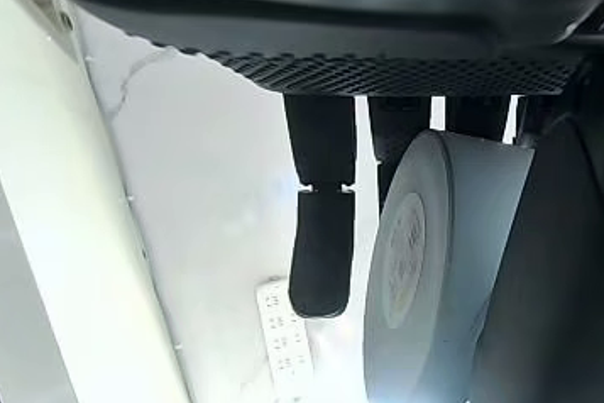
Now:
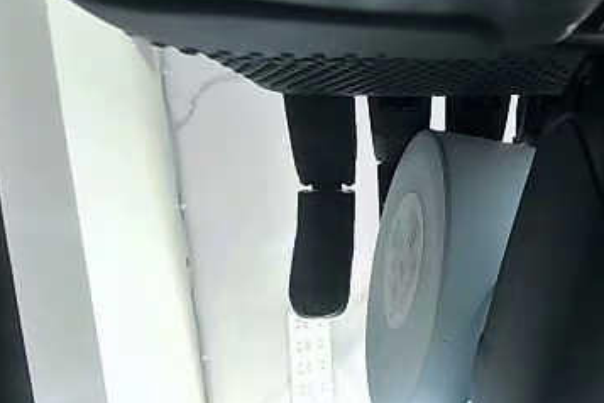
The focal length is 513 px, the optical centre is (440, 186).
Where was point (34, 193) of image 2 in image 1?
out of view
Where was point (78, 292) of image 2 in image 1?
[32, 303]
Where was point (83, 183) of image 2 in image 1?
[18, 193]
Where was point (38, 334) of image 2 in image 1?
out of view
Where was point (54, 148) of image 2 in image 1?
out of view
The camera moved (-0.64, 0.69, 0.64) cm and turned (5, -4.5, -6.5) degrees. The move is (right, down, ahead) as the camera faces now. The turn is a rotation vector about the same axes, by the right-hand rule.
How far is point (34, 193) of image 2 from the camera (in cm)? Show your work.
Same point in image 1: out of view, so can't triangulate
Depth ≈ 32.4 cm
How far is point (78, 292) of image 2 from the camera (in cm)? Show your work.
Same point in image 1: (32, 303)
Lens distortion: small
Corrected for the turn = (32, 303) rotated by (-5, 4.5, 6.5) degrees = (75, 299)
Parallax in y = 299 - 292 = 7 px, too small to triangulate
Depth ≈ 33.6 cm
